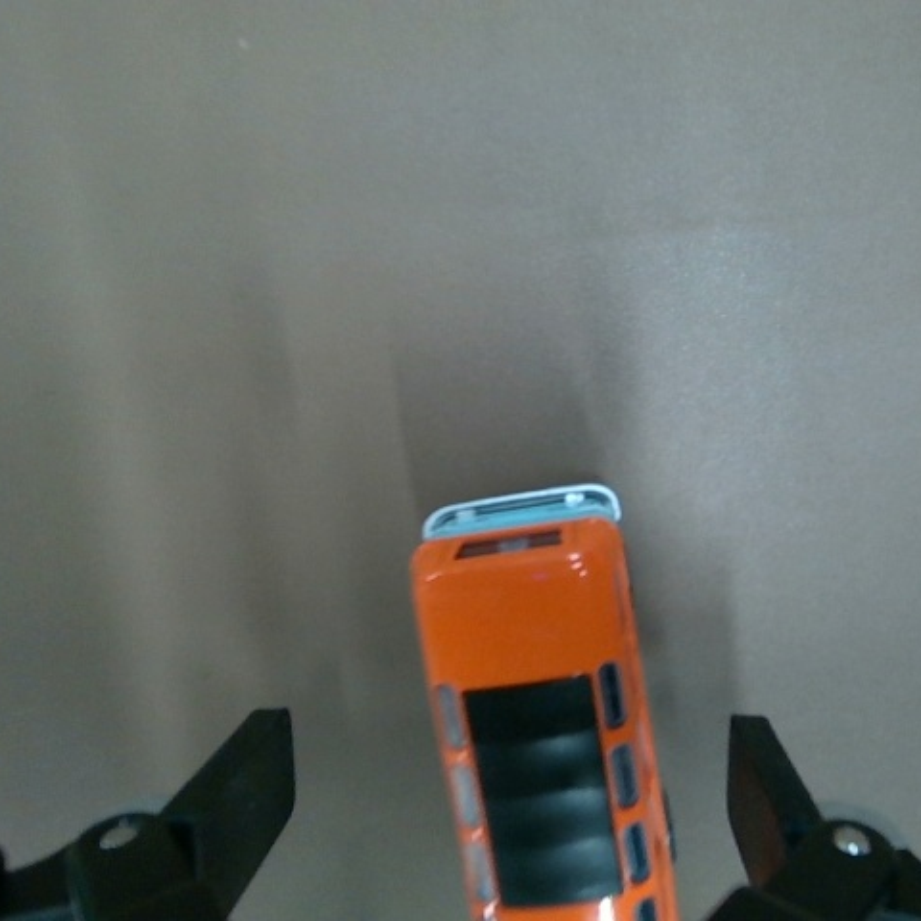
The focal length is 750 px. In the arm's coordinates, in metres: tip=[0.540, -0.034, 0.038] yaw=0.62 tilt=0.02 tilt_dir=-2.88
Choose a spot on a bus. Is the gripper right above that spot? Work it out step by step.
Bus: at (534, 712)
Spot straight below the gripper: (518, 733)
Offset right in the image ≈ 0.005 m
Offset up in the image ≈ 0.012 m
Image right, in the arm's axes = (cos(yaw), sin(yaw)) = (cos(0.62), sin(0.62)) = (0.814, 0.581)
Image up, in the arm's axes = (-sin(yaw), cos(yaw)) = (-0.581, 0.814)
Move = offset right · image right + offset up · image up = 0.005 · (0.814, 0.581) + 0.012 · (-0.581, 0.814) = (-0.003, 0.013) m
Target = tip + move = (0.540, -0.034) + (-0.003, 0.013) = (0.537, -0.021) m
Length of the move = √((-0.003)² + 0.013²) = 0.013 m
Lined up (within 0.02 m)? 0.013 < 0.02, so yes
